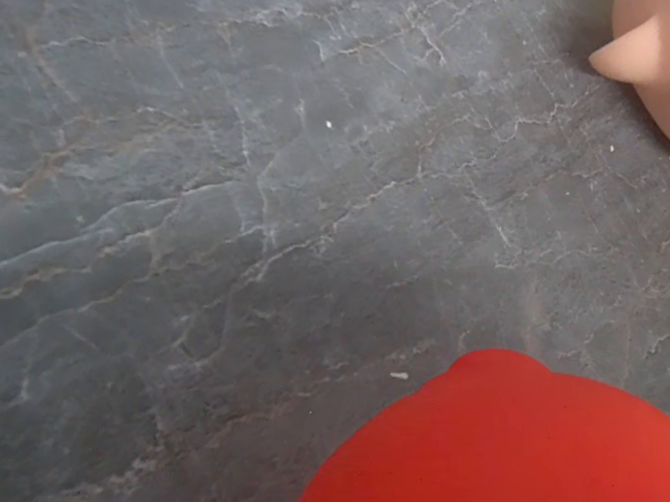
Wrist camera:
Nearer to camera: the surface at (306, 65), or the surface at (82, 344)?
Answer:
That would be the surface at (82, 344).
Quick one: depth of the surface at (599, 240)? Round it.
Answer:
It's roughly 24 cm from the lens.
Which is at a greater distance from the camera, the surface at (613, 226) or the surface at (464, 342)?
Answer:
The farther one is the surface at (613, 226).
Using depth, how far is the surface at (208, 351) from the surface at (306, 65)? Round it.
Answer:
Estimated: 9 cm.
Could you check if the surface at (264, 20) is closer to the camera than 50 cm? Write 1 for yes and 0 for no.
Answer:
1
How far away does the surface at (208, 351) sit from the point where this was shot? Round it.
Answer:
Roughly 16 cm.
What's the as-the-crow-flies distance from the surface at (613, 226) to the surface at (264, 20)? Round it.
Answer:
It's about 15 cm.
